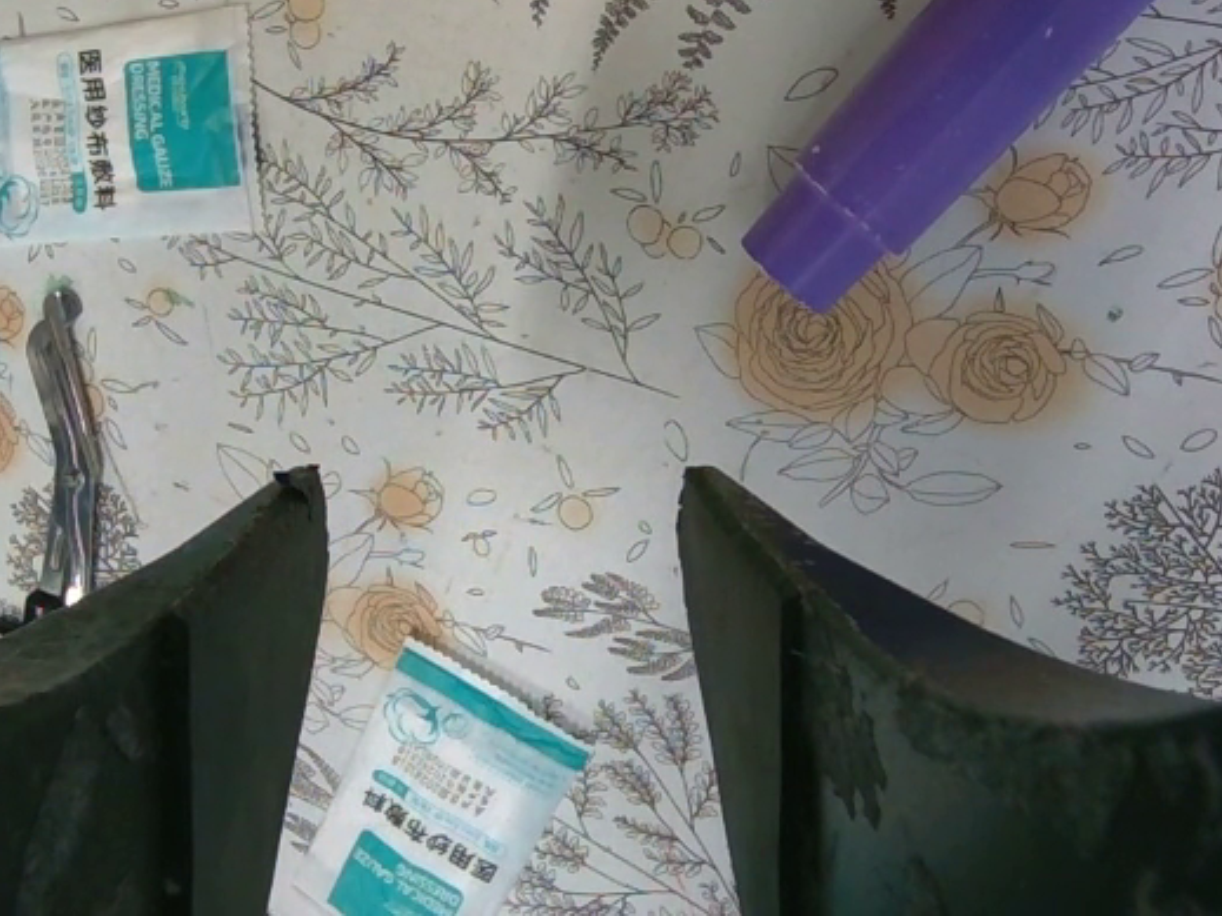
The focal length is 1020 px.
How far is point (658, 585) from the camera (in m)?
0.266
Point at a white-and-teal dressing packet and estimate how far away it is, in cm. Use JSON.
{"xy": [104, 114], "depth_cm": 28.3}
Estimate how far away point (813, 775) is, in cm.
8.5
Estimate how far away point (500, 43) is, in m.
0.252
